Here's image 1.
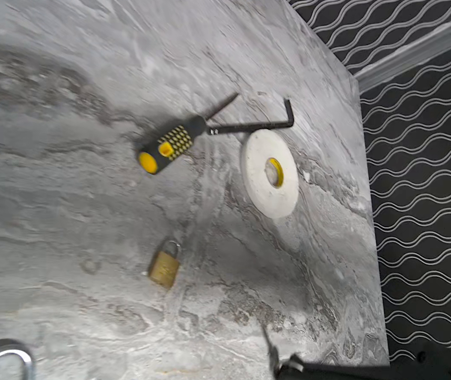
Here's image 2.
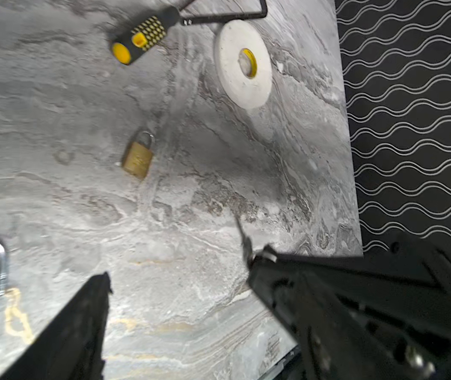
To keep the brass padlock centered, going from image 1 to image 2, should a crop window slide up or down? up
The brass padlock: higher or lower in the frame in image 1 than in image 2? lower
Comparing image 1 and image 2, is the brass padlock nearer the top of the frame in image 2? yes
